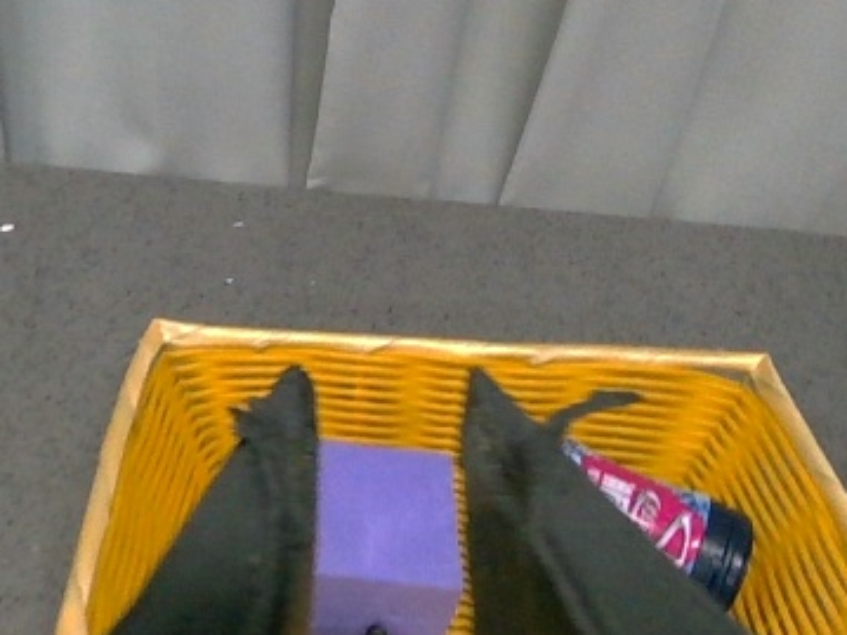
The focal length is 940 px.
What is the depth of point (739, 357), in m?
0.418
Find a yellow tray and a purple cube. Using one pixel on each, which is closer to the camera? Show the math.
Yellow tray: pixel (716, 428), depth: about 41.9 cm
Purple cube: pixel (390, 541), depth: about 32.9 cm
Depths: 32.9 < 41.9
Closer: purple cube
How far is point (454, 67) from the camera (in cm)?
55.7
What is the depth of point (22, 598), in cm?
37.5
